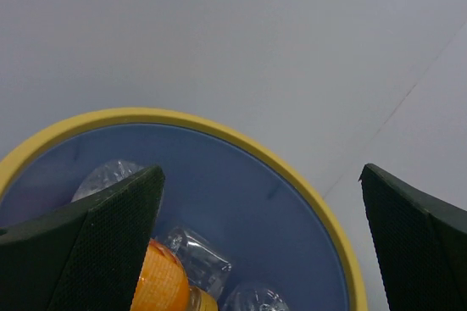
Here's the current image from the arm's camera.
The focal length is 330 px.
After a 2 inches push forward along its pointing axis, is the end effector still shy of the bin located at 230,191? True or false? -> true
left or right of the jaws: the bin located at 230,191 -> left
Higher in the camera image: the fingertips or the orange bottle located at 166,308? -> the fingertips
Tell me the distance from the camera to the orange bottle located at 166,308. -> 7.4 inches
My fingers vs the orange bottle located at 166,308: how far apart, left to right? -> left by 2.2 inches
